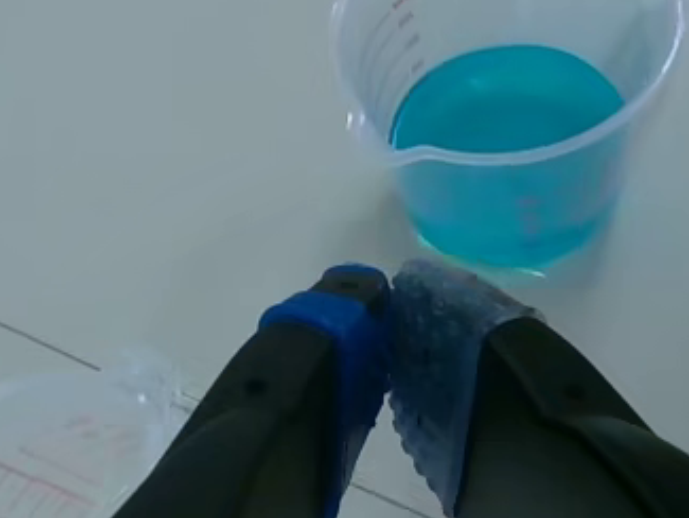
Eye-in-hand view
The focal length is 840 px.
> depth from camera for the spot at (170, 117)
The spot at (170, 117) appears at a camera distance of 0.349 meters.
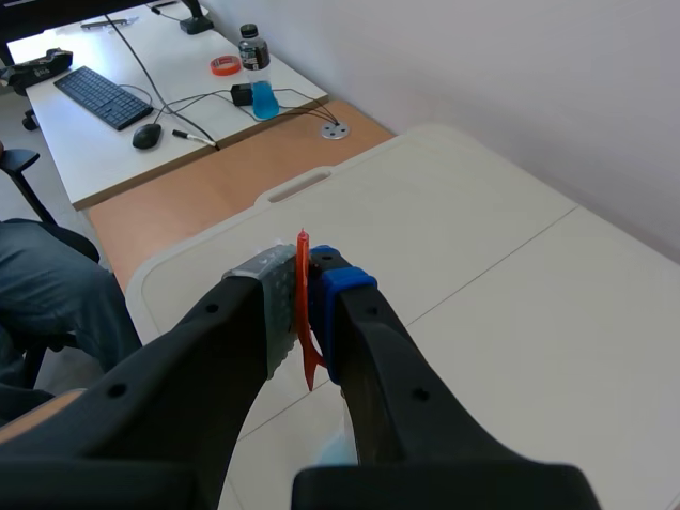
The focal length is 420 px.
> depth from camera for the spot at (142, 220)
The spot at (142, 220) appears at a camera distance of 0.904 meters.
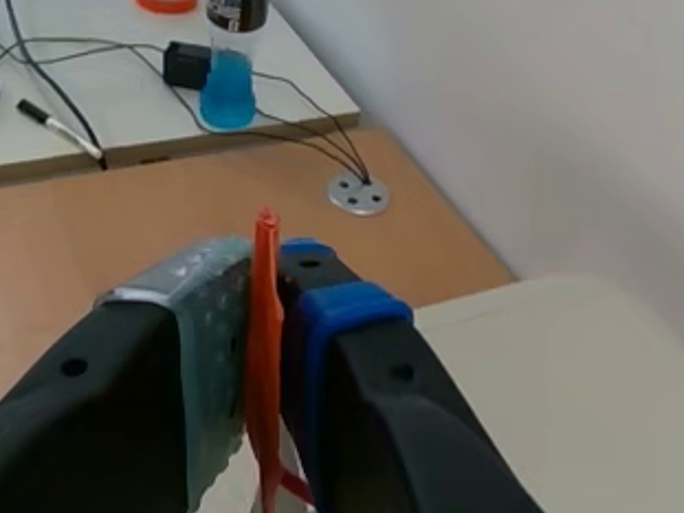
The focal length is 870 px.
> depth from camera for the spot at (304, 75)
The spot at (304, 75) appears at a camera distance of 1.183 meters.
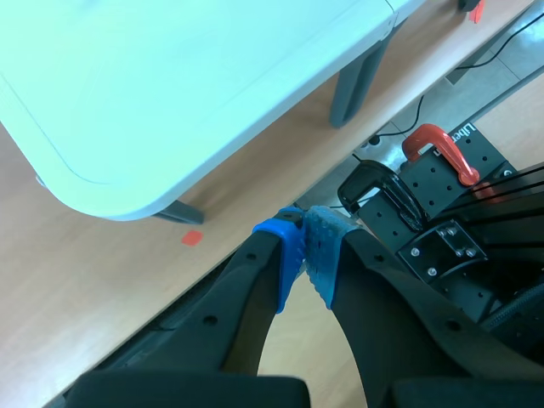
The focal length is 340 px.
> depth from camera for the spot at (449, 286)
The spot at (449, 286) appears at a camera distance of 0.398 meters.
